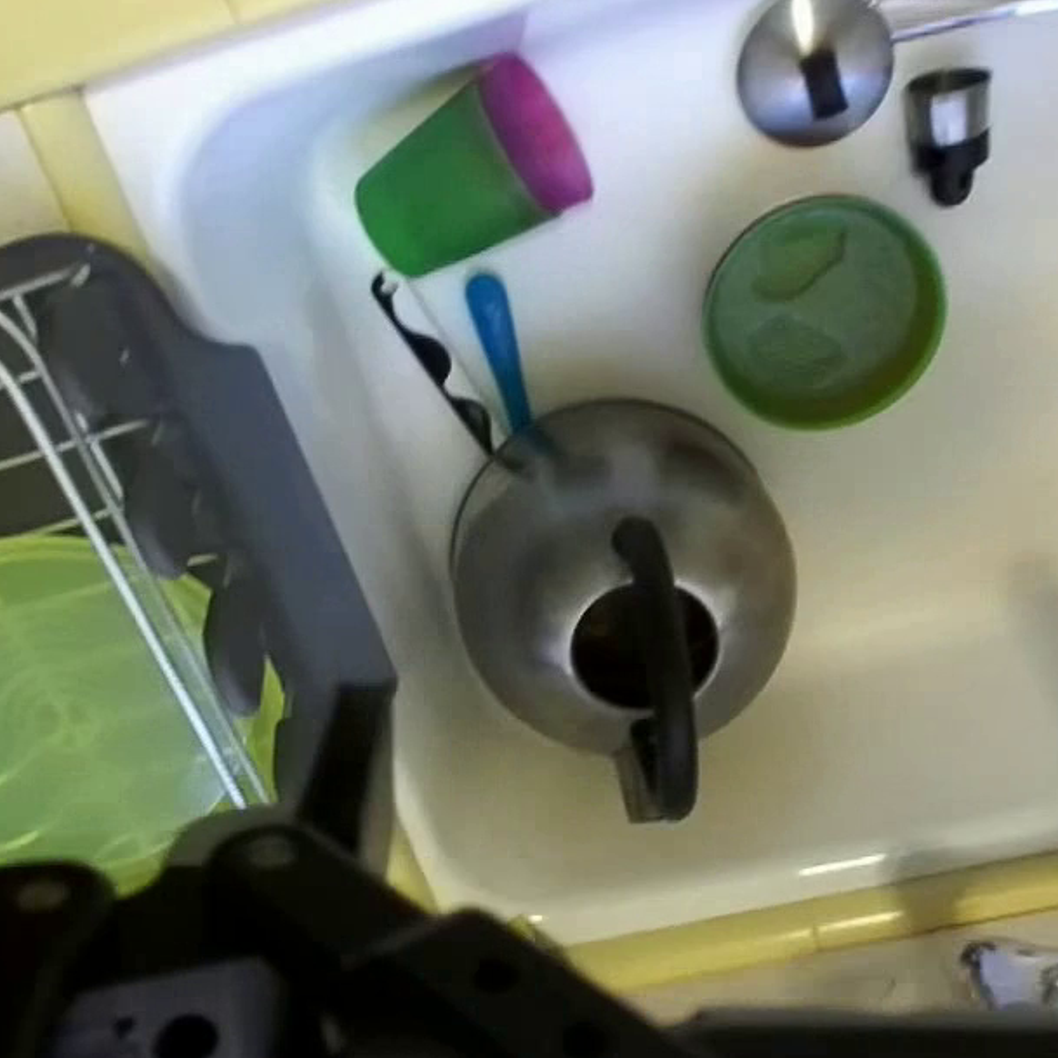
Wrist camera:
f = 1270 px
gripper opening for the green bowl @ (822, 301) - 11.7 centimeters
